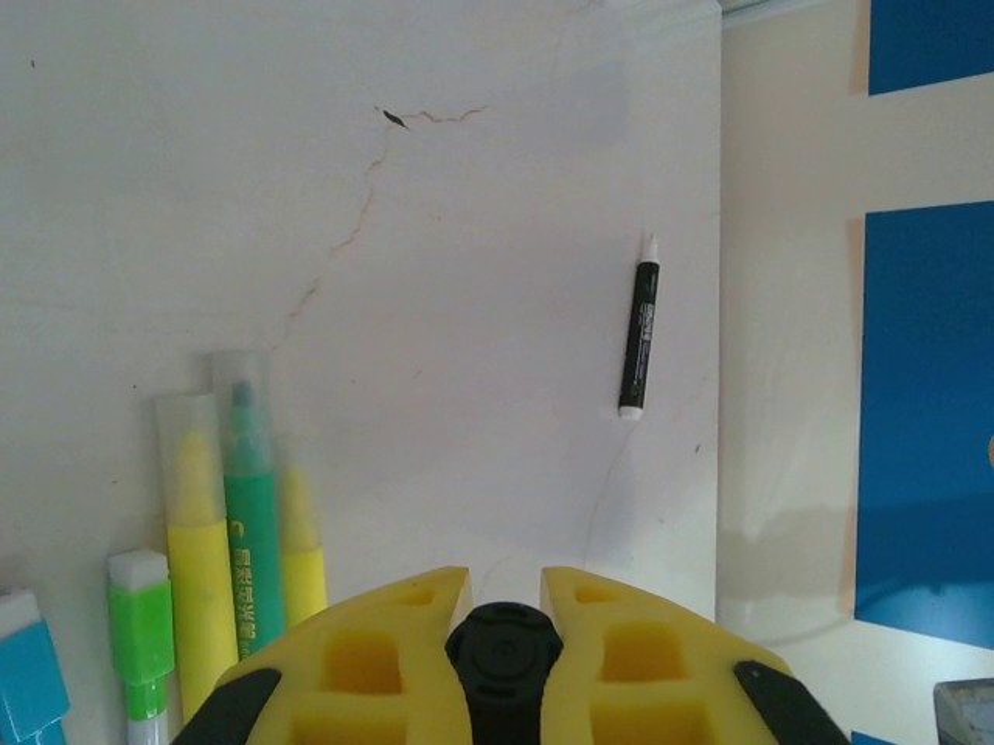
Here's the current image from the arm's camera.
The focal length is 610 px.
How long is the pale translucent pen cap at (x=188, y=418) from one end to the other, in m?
approx. 0.036 m
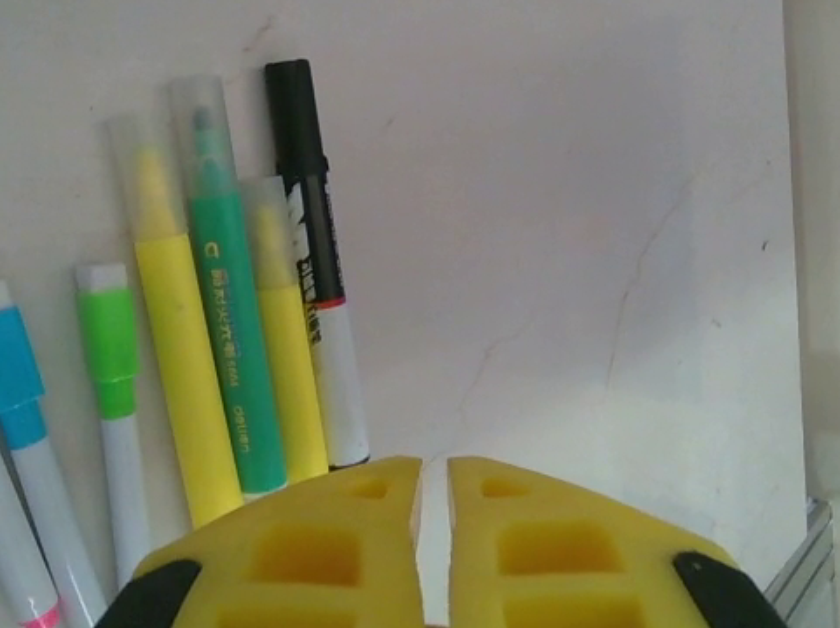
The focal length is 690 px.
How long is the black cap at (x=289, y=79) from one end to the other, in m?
approx. 0.037 m
